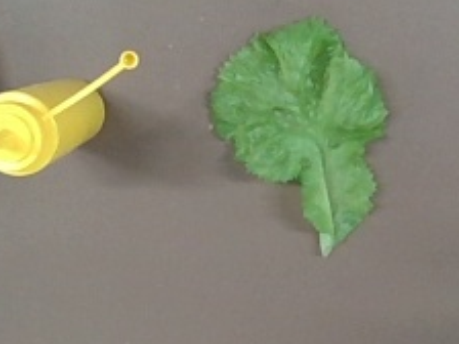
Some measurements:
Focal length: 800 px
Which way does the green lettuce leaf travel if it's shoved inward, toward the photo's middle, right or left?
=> left
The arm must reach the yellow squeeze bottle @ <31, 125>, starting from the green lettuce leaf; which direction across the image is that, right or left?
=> left
